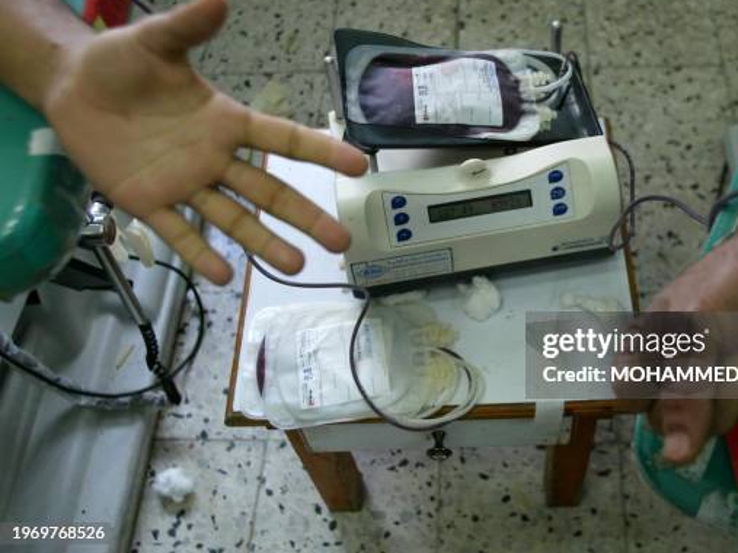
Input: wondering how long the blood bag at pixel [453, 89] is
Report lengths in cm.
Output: ~19.3 centimeters
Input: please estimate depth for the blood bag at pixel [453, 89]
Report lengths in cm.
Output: ~94.3 centimeters
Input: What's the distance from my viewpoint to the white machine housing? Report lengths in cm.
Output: ~93.2 centimeters
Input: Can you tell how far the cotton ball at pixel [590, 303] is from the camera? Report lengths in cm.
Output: ~96.0 centimeters
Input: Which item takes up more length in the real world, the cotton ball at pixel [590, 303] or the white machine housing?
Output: The white machine housing
